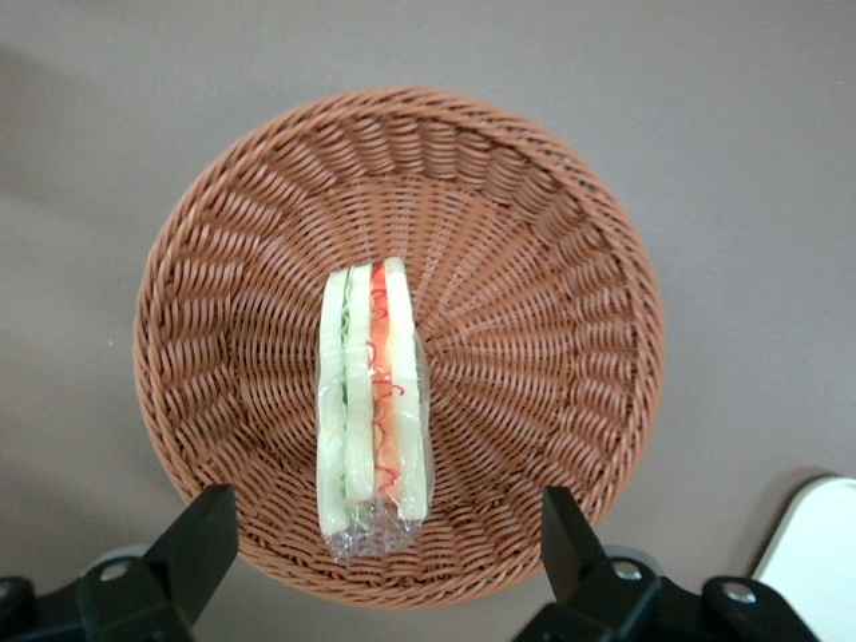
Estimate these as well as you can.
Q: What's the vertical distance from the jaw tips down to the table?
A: 18.0cm
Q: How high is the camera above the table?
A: 33.6cm
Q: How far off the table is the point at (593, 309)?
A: 3.1cm
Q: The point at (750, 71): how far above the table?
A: 0.0cm
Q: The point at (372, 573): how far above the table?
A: 4.2cm
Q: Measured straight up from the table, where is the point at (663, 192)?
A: 0.0cm
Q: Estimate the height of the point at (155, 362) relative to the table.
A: 5.4cm
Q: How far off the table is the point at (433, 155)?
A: 2.9cm
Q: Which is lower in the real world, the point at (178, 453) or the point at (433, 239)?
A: the point at (433, 239)
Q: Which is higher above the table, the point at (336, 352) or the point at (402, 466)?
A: the point at (402, 466)
